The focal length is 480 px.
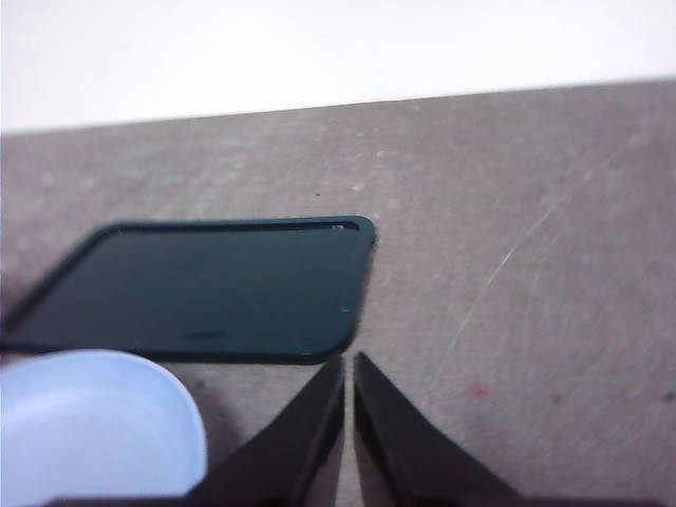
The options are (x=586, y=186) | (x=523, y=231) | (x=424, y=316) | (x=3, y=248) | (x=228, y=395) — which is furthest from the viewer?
(x=3, y=248)

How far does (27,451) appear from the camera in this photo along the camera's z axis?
25.9 centimetres

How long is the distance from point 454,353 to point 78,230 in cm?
38.4

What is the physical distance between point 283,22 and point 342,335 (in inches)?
20.96

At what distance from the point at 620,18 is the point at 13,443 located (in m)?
0.75

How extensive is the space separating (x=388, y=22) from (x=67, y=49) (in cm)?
48.3

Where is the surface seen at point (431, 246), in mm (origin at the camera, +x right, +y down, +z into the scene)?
(65, -4, 370)

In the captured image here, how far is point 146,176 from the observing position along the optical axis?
0.56 metres

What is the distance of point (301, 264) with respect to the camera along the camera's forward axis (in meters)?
0.36

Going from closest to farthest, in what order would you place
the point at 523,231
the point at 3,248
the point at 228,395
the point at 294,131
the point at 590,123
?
the point at 228,395
the point at 523,231
the point at 3,248
the point at 590,123
the point at 294,131

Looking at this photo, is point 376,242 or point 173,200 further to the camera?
point 173,200

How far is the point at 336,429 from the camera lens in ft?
0.30

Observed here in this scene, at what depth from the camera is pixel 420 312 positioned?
1.016ft

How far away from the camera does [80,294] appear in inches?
14.45

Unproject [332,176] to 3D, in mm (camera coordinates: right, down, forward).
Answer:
(-16, -79, 502)

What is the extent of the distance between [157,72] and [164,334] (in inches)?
21.58

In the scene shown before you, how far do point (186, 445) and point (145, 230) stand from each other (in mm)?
258

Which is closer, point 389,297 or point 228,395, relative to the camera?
point 228,395

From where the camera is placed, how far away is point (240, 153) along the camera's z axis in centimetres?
59.1

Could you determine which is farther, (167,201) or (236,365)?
(167,201)

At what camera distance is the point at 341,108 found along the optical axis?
2.280 ft

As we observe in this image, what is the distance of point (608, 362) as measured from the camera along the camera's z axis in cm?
25.7

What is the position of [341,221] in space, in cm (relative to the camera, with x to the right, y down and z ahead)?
(-0.5, -2.6, 40.4)
